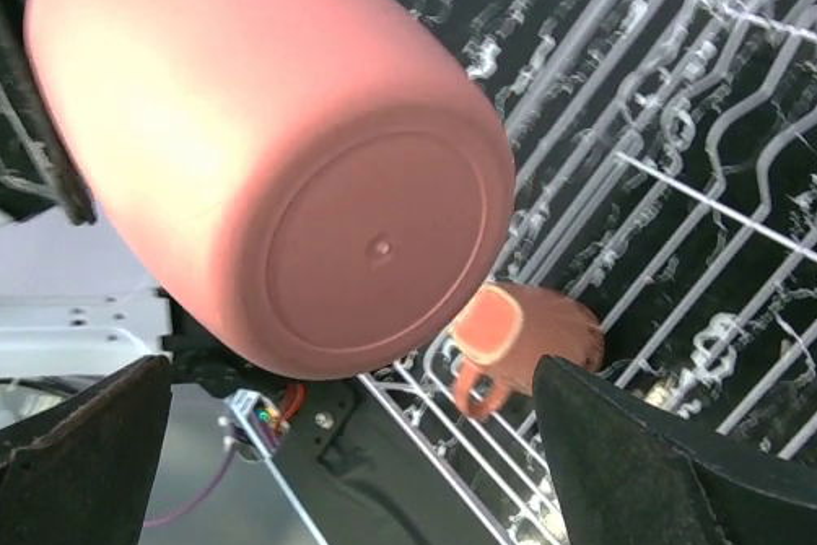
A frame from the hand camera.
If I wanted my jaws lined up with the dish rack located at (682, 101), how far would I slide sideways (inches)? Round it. 9in right
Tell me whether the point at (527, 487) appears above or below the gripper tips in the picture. below
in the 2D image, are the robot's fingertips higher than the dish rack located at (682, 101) no
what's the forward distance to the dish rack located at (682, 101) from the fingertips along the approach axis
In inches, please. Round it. approx. 12in
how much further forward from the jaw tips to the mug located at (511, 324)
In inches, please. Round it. approx. 5in
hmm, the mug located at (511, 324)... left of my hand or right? right
